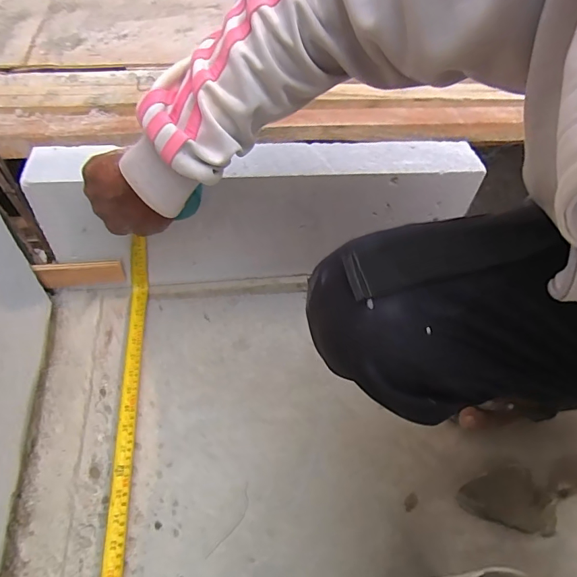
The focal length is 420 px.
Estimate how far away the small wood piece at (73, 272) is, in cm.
60.6
